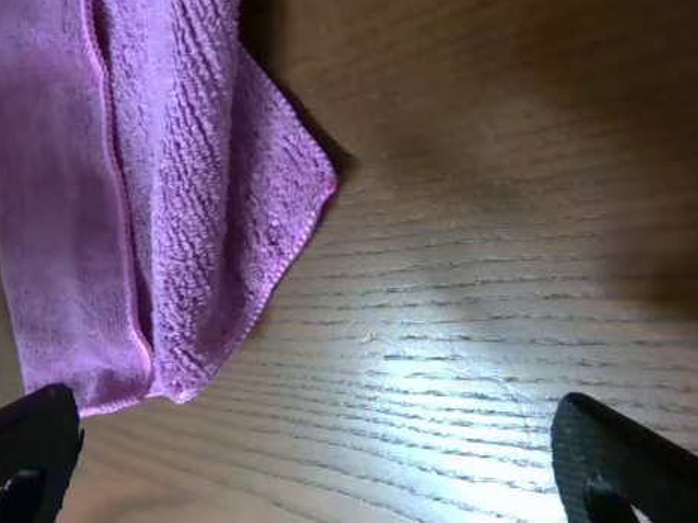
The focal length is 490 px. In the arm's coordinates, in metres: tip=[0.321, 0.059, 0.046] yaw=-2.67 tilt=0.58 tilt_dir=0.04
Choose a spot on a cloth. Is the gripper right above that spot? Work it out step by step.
Cloth: pixel (124, 101)
Going straight down, the gripper lands at: (413, 337)
Error right in the picture ≈ -0.120 m
Error up in the picture ≈ 0.073 m
Picture right, in the arm's axes = (cos(yaw), sin(yaw)) = (cos(-2.67), sin(-2.67)) = (-0.891, -0.454)
Picture up, in the arm's axes = (-sin(yaw), cos(yaw)) = (0.454, -0.891)
Move = error right × picture right + error up × picture up = -0.120 × (-0.891, -0.454) + 0.073 × (0.454, -0.891) = (0.140, -0.011) m
New position = tip + move = (0.321, 0.059) + (0.140, -0.011) = (0.461, 0.048) m
Distance to move = √(0.140² + (-0.011)²) = 0.140 m
Lined up (within 0.02 m)? 0.140 ≥ 0.02, so no
